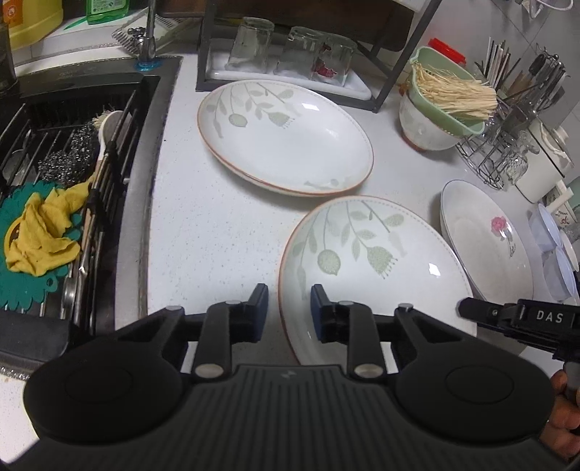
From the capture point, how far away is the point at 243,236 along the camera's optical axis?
0.217m

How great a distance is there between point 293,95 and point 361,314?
11.74 inches

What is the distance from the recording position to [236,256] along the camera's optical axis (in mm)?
205

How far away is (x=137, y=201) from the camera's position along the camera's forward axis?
203 millimetres

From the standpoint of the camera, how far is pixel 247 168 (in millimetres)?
251

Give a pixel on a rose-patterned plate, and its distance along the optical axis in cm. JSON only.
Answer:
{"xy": [486, 239], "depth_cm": 31.8}

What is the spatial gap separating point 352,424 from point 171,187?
22.5 centimetres

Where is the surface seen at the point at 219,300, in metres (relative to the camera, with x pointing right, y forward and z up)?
(-0.049, 0.183, -0.051)

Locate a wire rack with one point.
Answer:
(508,152)

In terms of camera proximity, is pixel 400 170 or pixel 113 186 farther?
pixel 400 170

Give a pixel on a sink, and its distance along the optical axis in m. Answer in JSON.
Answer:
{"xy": [138, 174], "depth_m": 0.217}

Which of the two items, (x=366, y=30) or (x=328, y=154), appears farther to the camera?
(x=366, y=30)

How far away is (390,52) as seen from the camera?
47.4cm

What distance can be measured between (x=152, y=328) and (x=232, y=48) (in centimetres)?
38.3

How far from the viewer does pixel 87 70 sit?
287 mm

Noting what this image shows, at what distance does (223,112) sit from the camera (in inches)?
10.62

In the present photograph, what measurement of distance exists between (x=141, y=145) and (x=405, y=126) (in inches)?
14.14

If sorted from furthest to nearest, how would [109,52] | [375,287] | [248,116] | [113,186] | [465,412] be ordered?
1. [109,52]
2. [248,116]
3. [113,186]
4. [375,287]
5. [465,412]

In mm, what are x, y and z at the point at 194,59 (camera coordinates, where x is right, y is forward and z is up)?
(-155, 359, 272)

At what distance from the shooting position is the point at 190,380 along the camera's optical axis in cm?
5.6
